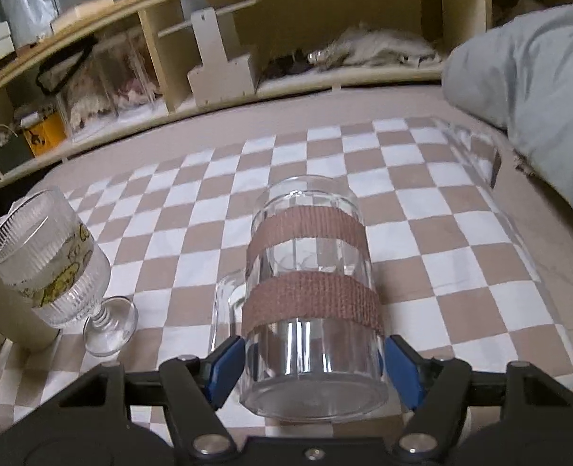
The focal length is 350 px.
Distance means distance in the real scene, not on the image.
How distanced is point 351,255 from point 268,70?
68.2 cm

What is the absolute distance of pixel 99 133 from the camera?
0.76m

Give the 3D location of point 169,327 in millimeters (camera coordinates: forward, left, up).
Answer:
(246, 88, -69)

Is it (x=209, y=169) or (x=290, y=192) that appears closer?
(x=290, y=192)

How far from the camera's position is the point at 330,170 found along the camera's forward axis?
344 millimetres

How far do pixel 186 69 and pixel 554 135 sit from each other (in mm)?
728

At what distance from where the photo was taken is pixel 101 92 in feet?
2.50

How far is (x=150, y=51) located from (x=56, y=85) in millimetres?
301

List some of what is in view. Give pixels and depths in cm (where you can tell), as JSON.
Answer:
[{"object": "cup", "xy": [312, 300], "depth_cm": 12.6}, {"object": "checkered cloth", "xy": [452, 258], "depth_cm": 23.5}, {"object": "ribbed goblet", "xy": [52, 268], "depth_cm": 17.8}, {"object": "cardboard tube", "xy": [3, 310]}]

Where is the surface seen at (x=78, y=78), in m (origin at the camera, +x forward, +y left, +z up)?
(0.720, 0.534, 0.395)

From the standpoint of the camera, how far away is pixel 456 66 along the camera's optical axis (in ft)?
1.70

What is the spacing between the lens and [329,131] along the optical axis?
40.2cm

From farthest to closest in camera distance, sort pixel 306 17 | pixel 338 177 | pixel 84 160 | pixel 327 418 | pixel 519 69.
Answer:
pixel 306 17 → pixel 84 160 → pixel 519 69 → pixel 338 177 → pixel 327 418

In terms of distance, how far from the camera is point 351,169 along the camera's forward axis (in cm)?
33.7

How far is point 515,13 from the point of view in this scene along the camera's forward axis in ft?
2.02

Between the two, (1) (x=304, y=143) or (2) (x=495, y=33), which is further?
(2) (x=495, y=33)

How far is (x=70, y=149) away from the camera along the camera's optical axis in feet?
2.47

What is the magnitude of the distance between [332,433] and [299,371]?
0.249 ft
